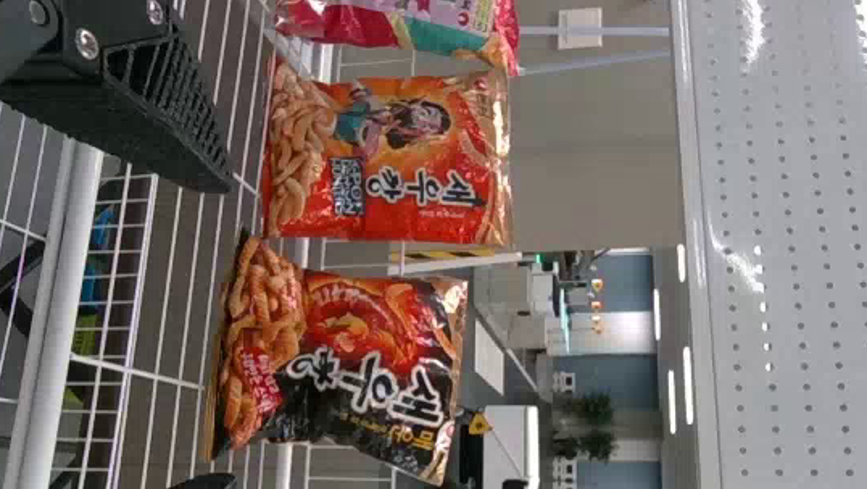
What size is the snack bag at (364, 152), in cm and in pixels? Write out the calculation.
Real size ≈ 20.0 cm
Endpoints: (267, 148), (507, 158)
Apparent size = sqrt((507 - 267)^2 + (158 - 148)^2) = 240 px
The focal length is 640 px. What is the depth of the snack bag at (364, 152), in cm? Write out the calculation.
Depth = focal length * real size / apparent size = 640 * 20.0 / 240 = 53.3 cm
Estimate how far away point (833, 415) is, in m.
0.48
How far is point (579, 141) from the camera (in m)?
1.63
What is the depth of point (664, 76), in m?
1.63
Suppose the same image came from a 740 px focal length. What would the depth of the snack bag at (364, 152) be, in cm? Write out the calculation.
Depth = focal length * real size / apparent size = 740 * 20.0 / 240 = 61.7 cm
